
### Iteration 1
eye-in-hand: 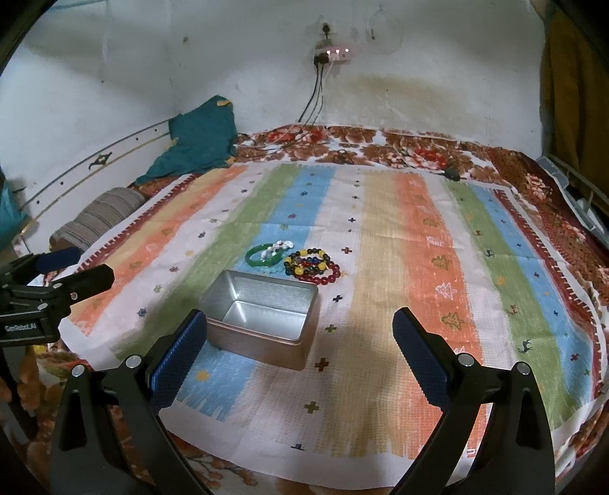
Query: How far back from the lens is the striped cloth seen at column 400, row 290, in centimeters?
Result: 35.6 centimeters
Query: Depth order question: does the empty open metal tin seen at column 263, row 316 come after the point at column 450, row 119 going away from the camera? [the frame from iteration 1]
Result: no
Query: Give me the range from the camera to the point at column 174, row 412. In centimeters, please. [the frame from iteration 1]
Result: 18.3 centimeters

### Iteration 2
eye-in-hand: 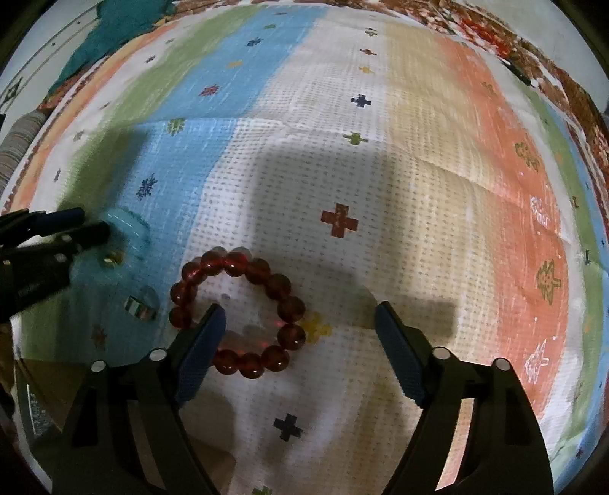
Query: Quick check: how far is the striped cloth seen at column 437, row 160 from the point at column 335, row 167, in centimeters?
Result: 7.7 centimeters
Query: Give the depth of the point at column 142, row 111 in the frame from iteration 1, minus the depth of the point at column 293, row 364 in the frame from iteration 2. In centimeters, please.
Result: 77.9 centimeters
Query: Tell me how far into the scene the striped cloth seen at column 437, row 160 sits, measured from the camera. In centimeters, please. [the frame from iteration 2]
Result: 13.8 centimeters
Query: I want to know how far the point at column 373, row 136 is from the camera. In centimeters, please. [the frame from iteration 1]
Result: 91.4 centimeters
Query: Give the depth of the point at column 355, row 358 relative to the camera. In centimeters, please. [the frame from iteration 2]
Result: 10.5 centimeters
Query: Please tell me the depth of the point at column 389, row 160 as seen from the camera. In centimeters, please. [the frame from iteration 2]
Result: 13.6 centimeters
